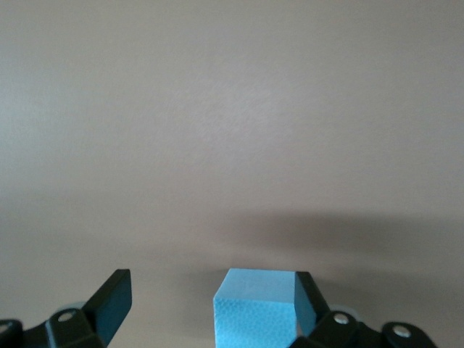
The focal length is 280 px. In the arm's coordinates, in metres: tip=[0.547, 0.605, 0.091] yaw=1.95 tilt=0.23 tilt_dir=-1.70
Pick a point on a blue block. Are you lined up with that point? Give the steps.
Blue block: at (255, 308)
Going straight down, the gripper lands at: (242, 239)
Error right in the picture ~ 0.019 m
Error up in the picture ~ -0.036 m
Picture right, in the arm's axes = (cos(yaw), sin(yaw)) = (cos(1.95), sin(1.95)) = (-0.370, 0.929)
Picture up, in the arm's axes = (-sin(yaw), cos(yaw)) = (-0.929, -0.370)
Move = error right * picture right + error up * picture up = 0.019 * (-0.370, 0.929) + (-0.036) * (-0.929, -0.370) = (0.026, 0.031) m
Goal = tip + move = (0.547, 0.605) + (0.026, 0.031) = (0.573, 0.636) m
Length of the move = sqrt(0.026**2 + 0.031**2) = 0.040 m
Lined up (within 0.02 m)? 0.040 >= 0.02, so no
